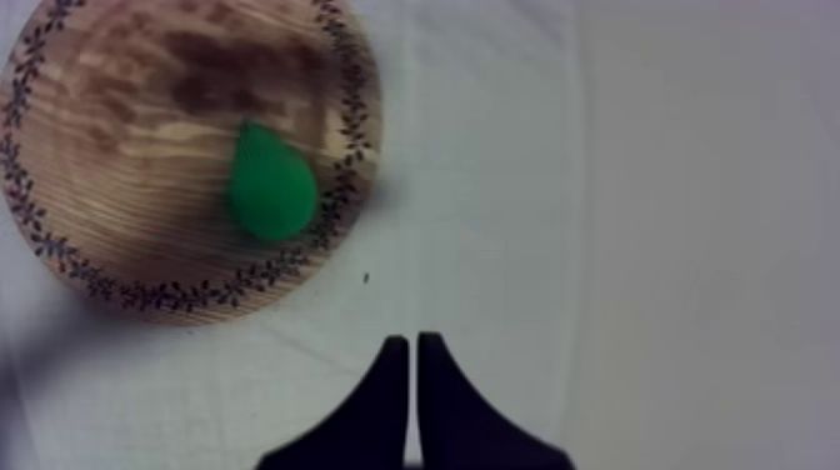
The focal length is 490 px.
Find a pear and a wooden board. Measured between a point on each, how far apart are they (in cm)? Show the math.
Pear: pixel (269, 188), depth ≈ 29.5 cm
Wooden board: pixel (111, 124), depth ≈ 28.3 cm
Difference across the image ≈ 13.3 cm
Depth difference = 29.5 - 28.3 = 1.2 cm
Total distance = √(difference across the image² + depth difference²) = √(13.3² + 1.2²) = 13.4 cm
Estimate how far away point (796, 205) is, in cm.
32.3
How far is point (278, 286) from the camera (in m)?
0.344
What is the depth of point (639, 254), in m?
0.447
